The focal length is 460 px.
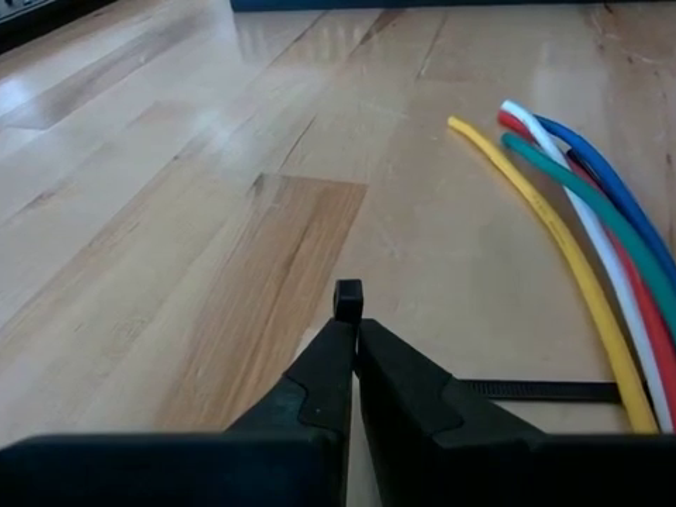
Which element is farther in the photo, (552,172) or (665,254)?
(552,172)

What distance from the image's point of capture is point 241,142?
220 mm

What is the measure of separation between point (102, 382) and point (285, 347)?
0.053 m

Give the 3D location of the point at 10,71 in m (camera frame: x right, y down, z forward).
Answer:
(-0.249, -0.139, 0.331)

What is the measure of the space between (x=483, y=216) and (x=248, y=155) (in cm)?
10.8

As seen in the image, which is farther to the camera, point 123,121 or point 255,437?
point 123,121

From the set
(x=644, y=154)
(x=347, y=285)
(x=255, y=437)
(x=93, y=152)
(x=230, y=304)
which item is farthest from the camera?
(x=93, y=152)

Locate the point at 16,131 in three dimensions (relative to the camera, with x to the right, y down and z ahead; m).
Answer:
(-0.186, -0.070, 0.252)

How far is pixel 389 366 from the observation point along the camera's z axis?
3.10 inches

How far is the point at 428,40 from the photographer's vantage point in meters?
0.305

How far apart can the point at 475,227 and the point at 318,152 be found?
0.081 metres

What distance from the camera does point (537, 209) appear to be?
16.6cm

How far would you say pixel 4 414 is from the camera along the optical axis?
118 millimetres

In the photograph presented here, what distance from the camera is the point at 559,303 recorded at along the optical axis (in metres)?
0.136

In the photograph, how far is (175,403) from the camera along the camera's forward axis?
0.118m

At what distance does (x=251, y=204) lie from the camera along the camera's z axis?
7.16 inches

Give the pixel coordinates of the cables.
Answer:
[610,265]

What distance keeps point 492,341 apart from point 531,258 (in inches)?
1.49
